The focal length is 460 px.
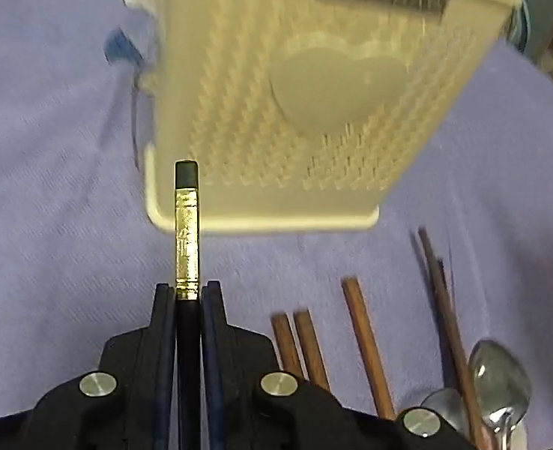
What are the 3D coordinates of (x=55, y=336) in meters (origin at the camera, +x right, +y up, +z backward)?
(-0.094, -0.051, -0.180)

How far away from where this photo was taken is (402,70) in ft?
0.557

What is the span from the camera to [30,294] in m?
0.187

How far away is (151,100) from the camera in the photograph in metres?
0.277

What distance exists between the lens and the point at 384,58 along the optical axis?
16.3cm

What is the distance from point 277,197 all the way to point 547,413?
20.8cm

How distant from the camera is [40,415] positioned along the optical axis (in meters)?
0.066

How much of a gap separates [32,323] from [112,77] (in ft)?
0.582

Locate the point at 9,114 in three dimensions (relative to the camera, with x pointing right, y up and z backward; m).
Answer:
(-0.162, 0.066, -0.241)

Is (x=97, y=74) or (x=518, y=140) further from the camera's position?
(x=518, y=140)

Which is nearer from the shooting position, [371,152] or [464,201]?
[371,152]

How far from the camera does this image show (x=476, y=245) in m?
0.283

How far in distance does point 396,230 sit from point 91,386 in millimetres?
223

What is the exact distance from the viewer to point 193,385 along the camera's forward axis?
115 millimetres

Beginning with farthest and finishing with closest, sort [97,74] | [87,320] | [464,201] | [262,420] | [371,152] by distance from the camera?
[464,201]
[97,74]
[371,152]
[87,320]
[262,420]

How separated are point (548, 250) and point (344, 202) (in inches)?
7.10

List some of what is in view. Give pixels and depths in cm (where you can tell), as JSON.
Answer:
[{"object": "cream utensil holder", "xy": [307, 96], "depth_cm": 17.2}, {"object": "gold band", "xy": [186, 235]}]

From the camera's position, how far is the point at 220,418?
0.255 feet
